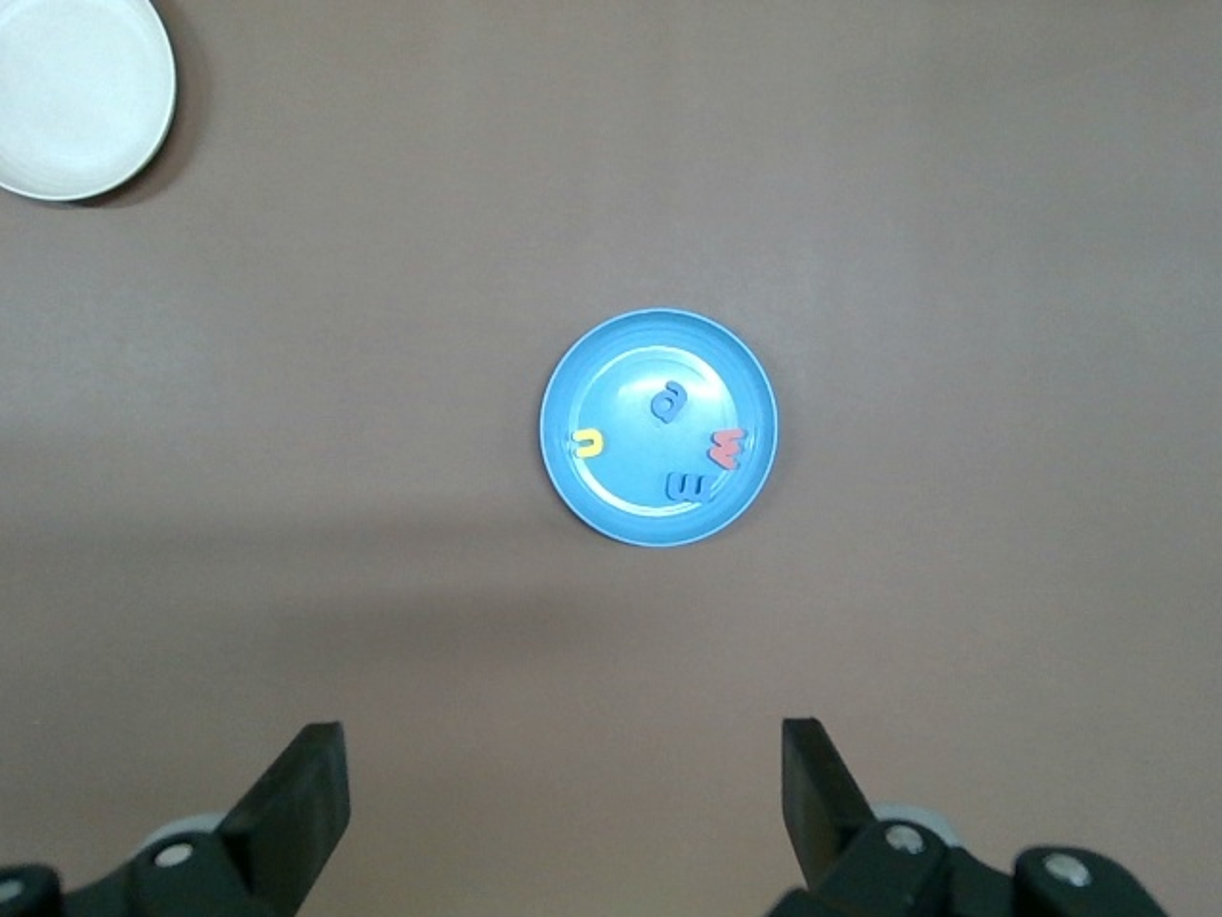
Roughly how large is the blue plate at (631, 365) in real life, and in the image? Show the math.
Actual size ≈ 19.9 cm
Edges: (658, 308), (658, 547)
Size in pixels = 547 − 308 = 239 px
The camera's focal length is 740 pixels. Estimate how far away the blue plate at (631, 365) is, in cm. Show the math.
Depth = focal length × actual size / size in pixels = 740 × 19.9 / 239 = 61.6 cm
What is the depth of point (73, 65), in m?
0.60
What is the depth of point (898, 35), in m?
0.61
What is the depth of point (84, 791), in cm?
65.5
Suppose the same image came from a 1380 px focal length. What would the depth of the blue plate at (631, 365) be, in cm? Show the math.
Depth = focal length × actual size / size in pixels = 1380 × 19.9 / 239 = 114.9 cm
